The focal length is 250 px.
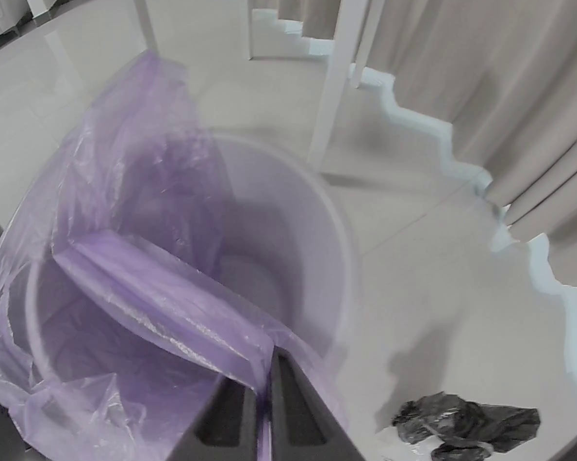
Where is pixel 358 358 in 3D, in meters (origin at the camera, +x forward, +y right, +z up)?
(0.346, 0.105, -0.188)

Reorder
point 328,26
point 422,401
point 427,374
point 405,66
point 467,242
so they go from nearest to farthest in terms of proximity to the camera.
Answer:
point 422,401 → point 427,374 → point 467,242 → point 405,66 → point 328,26

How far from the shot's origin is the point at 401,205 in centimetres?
47.5

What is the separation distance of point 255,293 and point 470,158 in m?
0.55

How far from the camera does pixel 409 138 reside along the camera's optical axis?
0.57 meters

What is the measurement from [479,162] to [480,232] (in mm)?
169

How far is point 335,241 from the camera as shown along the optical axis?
163mm

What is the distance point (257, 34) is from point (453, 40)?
67.2 cm

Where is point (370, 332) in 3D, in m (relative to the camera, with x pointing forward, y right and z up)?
(0.364, 0.127, -0.154)

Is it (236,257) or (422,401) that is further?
(236,257)

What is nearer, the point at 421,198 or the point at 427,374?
the point at 427,374

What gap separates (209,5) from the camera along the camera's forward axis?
36.64 inches

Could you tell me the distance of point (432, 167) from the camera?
0.53m

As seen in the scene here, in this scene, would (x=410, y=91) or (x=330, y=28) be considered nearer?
(x=410, y=91)

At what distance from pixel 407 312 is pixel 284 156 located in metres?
0.34

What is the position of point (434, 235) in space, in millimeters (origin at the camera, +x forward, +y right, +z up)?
(453, 280, -11)

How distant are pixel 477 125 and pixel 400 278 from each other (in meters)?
0.36

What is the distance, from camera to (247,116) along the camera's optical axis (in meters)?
0.55

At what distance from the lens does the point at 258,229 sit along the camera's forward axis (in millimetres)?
291

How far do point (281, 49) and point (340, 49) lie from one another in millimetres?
609

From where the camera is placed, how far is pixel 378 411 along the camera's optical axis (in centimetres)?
31.2

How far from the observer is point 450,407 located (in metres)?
0.23

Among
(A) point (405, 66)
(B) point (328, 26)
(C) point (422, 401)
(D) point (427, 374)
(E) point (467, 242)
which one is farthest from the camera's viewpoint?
(B) point (328, 26)
